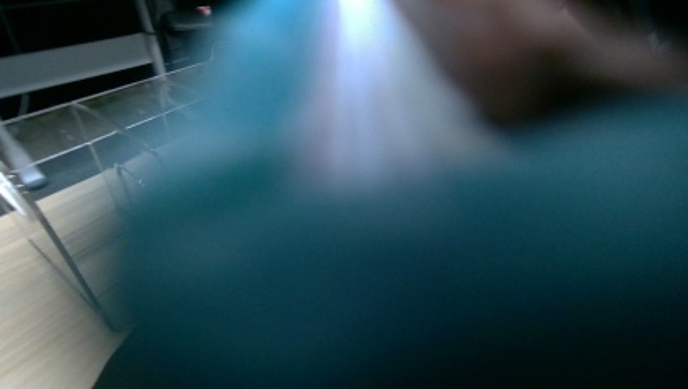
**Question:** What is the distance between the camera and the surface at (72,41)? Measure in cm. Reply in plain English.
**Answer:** The surface at (72,41) has a depth from the camera of 164.0 cm.

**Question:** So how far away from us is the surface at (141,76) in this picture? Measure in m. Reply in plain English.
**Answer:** From the lens, the surface at (141,76) is about 2.130 m away.

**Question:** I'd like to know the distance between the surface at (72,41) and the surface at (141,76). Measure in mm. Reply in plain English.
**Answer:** The estimated distance from the surface at (141,76) to the surface at (72,41) is 492 mm.

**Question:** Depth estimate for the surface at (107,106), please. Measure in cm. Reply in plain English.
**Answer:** Looking through the camera, the surface at (107,106) is about 33.5 cm away.

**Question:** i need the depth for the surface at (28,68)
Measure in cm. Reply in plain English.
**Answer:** Along the camera's viewing axis, the surface at (28,68) is 152.3 cm out.

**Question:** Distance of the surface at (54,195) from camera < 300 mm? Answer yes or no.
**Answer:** No.

